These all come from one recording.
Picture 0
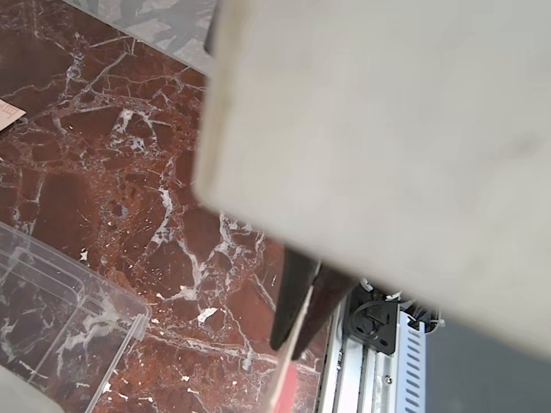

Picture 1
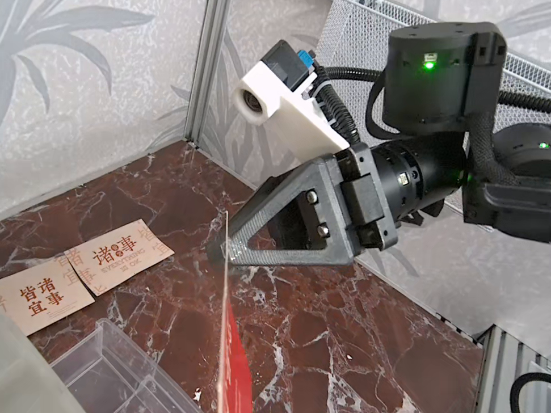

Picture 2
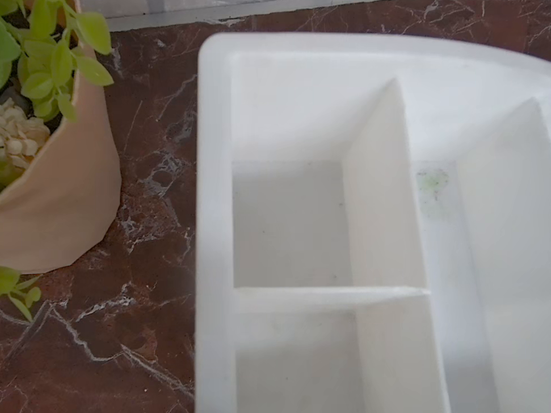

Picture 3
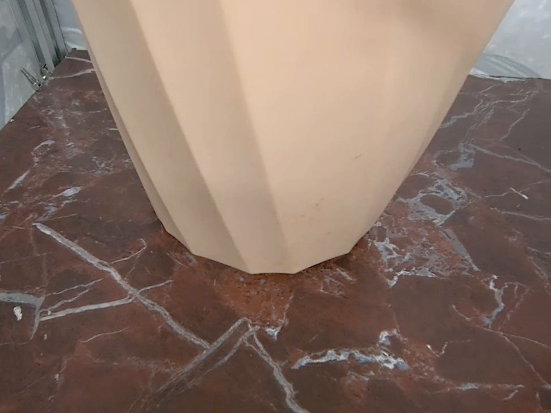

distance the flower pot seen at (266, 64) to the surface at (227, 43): 1.3cm
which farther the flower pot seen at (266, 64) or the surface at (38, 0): The surface at (38, 0)
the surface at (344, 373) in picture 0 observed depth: 47.4cm
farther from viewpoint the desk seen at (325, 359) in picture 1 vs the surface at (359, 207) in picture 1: The desk seen at (325, 359) in picture 1
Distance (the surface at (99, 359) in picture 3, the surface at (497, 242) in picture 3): 23.9cm
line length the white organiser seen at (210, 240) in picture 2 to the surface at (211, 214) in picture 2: 0.7cm
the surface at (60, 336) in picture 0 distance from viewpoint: 36.0cm
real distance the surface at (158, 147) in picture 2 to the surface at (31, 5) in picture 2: 23.2cm
